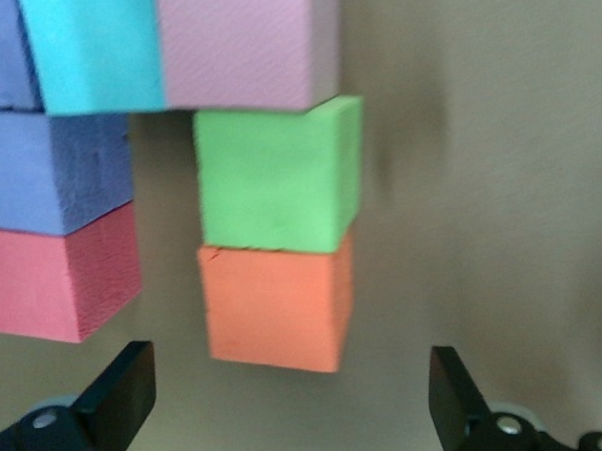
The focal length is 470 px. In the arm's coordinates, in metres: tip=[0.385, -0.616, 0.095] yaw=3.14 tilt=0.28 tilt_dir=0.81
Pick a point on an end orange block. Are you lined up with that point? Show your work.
End orange block: pixel (277, 302)
Spot straight below the gripper: (318, 306)
Offset right in the image ≈ -0.018 m
Offset up in the image ≈ 0.000 m
Image right, in the arm's axes = (cos(yaw), sin(yaw)) = (cos(3.14), sin(3.14)) = (-1.000, 0.002)
Image up, in the arm's axes = (-sin(yaw), cos(yaw)) = (-0.002, -1.000)
Move = offset right × image right + offset up × image up = -0.018 × (-1.000, 0.002) + 0.000 × (-0.002, -1.000) = (0.018, 0.000) m
Target = tip + move = (0.385, -0.616) + (0.018, 0.000) = (0.403, -0.616) m
Distance to move = √(0.018² + 0.000²) = 0.018 m
Lined up (within 0.02 m)? 0.018 < 0.02, so yes
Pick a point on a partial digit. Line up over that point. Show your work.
Partial digit: pixel (94, 48)
Spot straight below the gripper: (318, 306)
Offset right in the image ≈ -0.089 m
Offset up in the image ≈ 0.110 m
Image right, in the arm's axes = (cos(yaw), sin(yaw)) = (cos(3.14), sin(3.14)) = (-1.000, 0.002)
Image up, in the arm's axes = (-sin(yaw), cos(yaw)) = (-0.002, -1.000)
Move = offset right × image right + offset up × image up = -0.089 × (-1.000, 0.002) + 0.110 × (-0.002, -1.000) = (0.089, -0.110) m
Target = tip + move = (0.385, -0.616) + (0.089, -0.110) = (0.474, -0.726) m
Distance to move = √(0.089² + (-0.110)²) = 0.141 m
Lined up before the move (within 0.02 m)? 0.141 ≥ 0.02, so no
